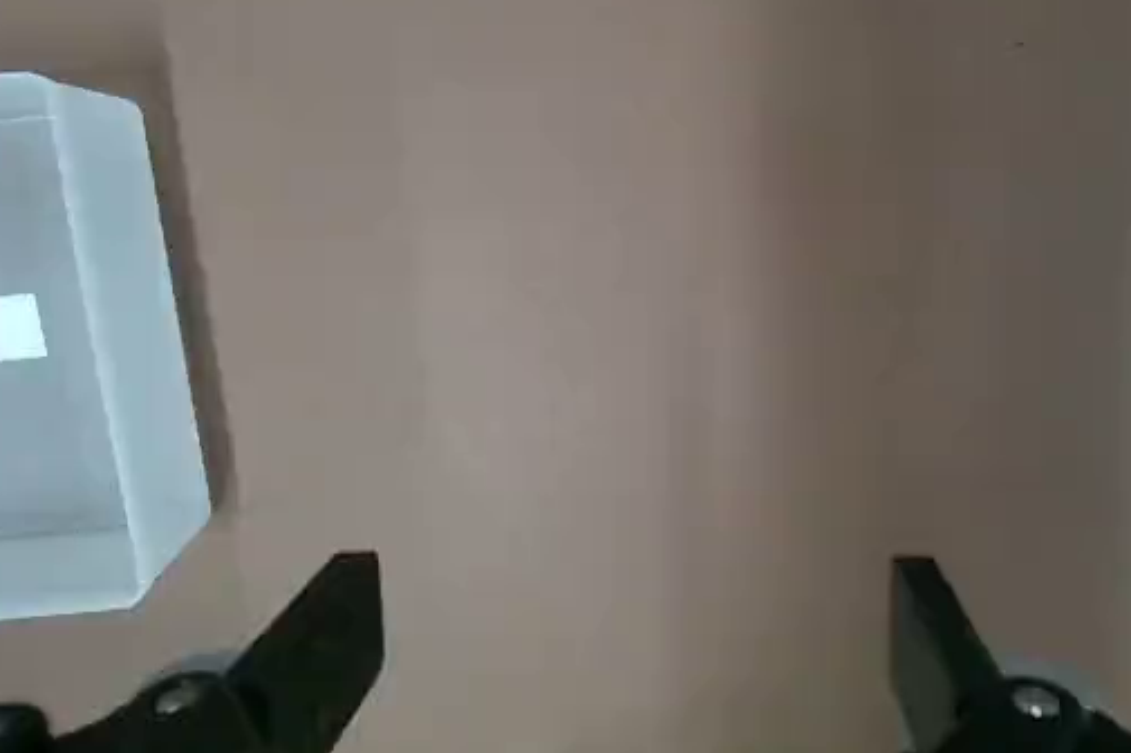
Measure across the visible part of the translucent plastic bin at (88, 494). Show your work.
True size ≈ 31.5 cm
Opposite edges: (87, 90), (87, 610)
Size in pixels = 610 - 90 = 520 px
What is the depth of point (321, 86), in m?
0.583
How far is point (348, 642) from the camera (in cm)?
12.9
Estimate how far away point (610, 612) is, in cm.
64.6
